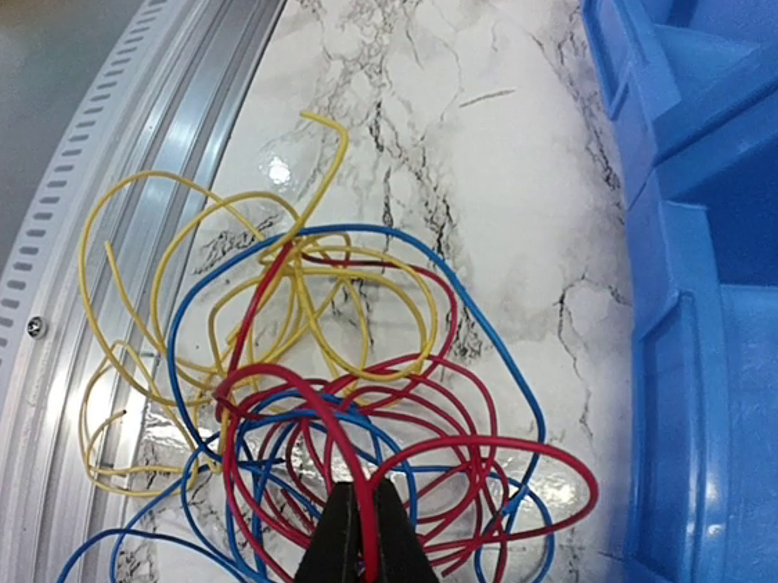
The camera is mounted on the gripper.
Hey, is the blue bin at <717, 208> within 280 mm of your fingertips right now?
yes
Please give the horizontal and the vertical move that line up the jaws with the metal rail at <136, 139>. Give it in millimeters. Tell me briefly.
Slide 124 mm to the left and 43 mm up.
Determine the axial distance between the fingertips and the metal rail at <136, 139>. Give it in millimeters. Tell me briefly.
Something like 184 mm.
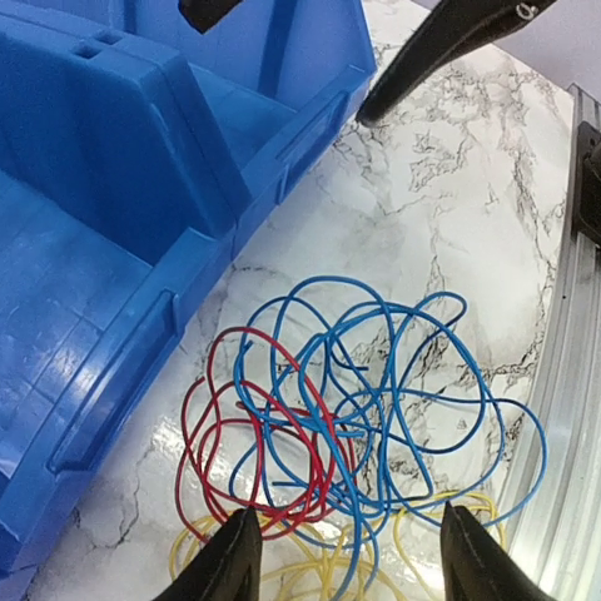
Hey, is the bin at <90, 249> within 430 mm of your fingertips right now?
yes
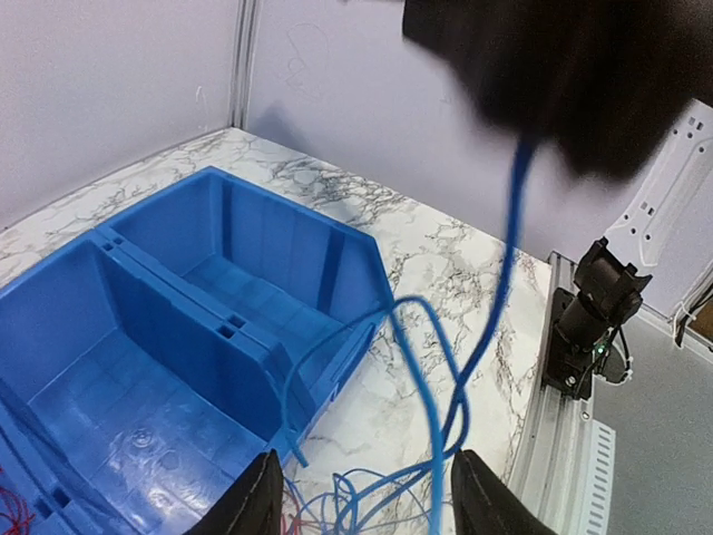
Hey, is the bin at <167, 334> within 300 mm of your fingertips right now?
yes
